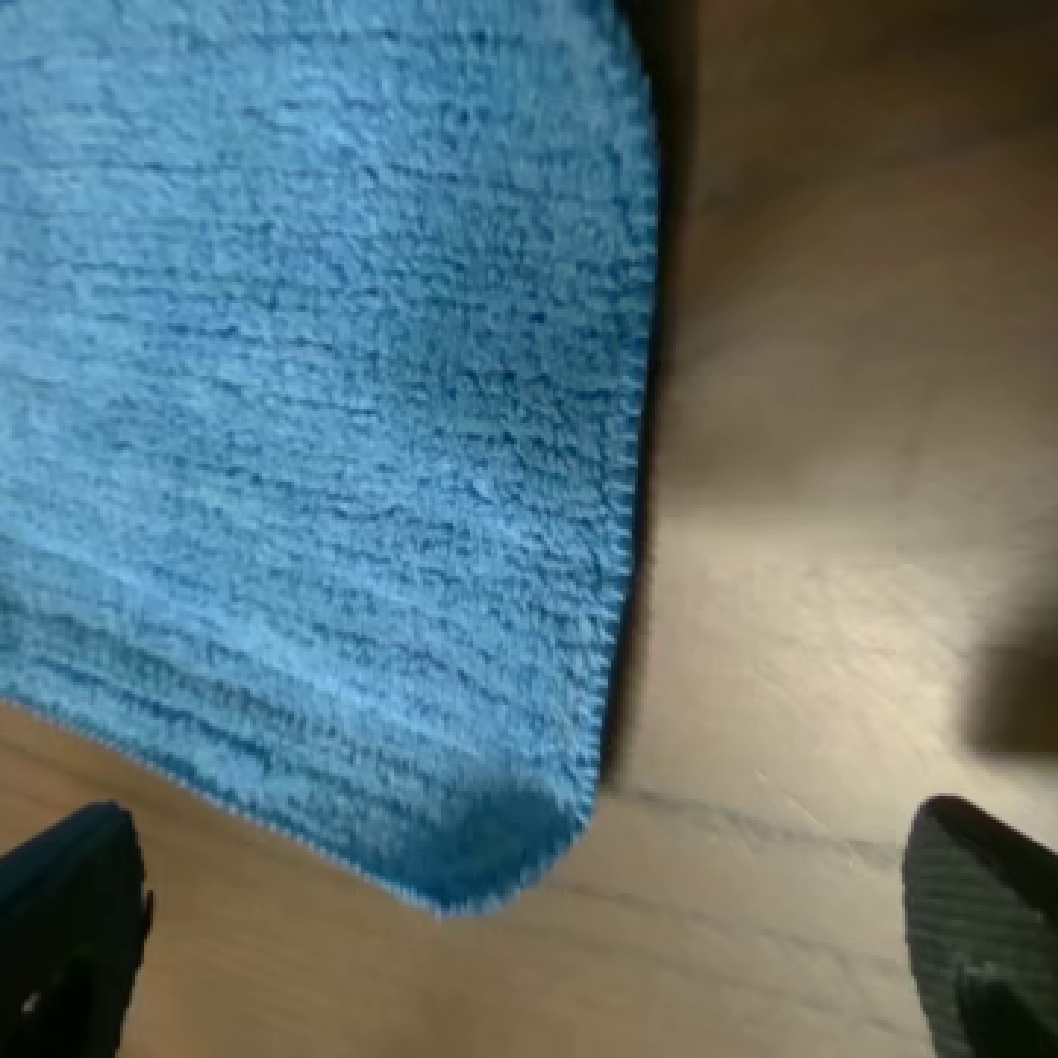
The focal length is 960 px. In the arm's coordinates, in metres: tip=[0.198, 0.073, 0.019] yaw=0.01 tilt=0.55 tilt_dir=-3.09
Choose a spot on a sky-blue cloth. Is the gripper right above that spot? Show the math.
Sky-blue cloth: pixel (119, 298)
Where the gripper would land: (659, 691)
Gap right in the image ≈ -0.093 m
Gap up in the image ≈ 0.040 m
Image right, in the arm's axes = (cos(yaw), sin(yaw)) = (cos(0.01), sin(0.01)) = (1.000, 0.010)
Image up, in the arm's axes = (-sin(yaw), cos(yaw)) = (-0.010, 1.000)
Move = gap right × image right + gap up × image up = -0.093 × (1.000, 0.010) + 0.040 × (-0.010, 1.000) = (-0.093, 0.039) m
Target = tip + move = (0.198, 0.073) + (-0.093, 0.039) = (0.105, 0.112) m
Length of the move = √((-0.093)² + 0.039²) = 0.101 m
Lined up (within 0.02 m)? 0.101 ≥ 0.02, so no
